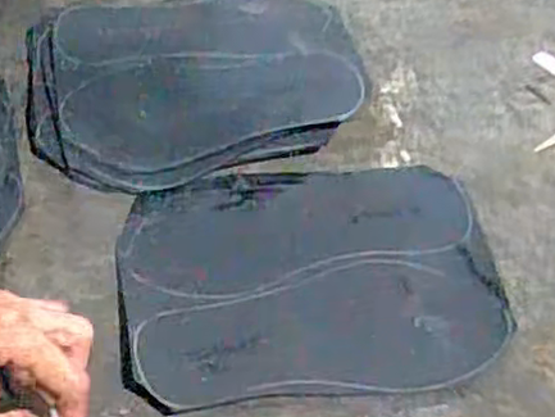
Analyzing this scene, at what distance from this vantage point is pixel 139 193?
0.651 metres

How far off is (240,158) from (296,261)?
0.095m

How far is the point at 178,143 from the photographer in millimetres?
678

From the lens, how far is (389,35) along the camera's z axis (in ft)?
2.611

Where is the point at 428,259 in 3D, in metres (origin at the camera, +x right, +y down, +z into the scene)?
(0.104, 0.037, 0.655)

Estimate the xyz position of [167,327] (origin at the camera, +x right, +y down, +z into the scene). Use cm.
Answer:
(-7.8, 8.4, 59.4)

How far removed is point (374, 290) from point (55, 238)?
234 millimetres

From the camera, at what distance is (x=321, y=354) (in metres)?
0.603

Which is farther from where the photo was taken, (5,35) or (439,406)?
(5,35)

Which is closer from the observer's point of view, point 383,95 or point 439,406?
point 439,406

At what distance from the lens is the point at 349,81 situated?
72.0 cm

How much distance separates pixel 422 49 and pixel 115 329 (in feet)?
1.266

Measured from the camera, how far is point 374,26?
0.796 m

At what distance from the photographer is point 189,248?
2.071ft

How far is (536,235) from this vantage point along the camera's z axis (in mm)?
674

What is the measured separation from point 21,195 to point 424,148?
32.2 cm

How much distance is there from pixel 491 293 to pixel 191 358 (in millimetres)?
219

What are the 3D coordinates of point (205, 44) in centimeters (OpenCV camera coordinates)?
(-6.3, -14.0, 72.4)

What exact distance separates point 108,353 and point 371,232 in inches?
8.56

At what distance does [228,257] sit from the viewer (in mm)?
632
